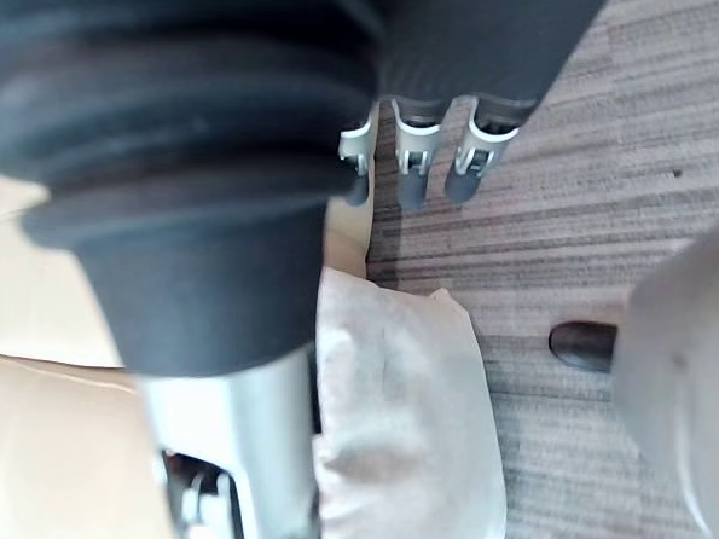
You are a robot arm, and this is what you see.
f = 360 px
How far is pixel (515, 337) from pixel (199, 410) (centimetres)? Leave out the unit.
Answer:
55.7
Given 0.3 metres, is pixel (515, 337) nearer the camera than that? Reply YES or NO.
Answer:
NO
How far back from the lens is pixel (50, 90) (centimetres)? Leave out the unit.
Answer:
4.4
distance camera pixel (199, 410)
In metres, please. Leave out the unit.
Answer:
0.059
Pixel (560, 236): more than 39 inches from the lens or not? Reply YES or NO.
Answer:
NO
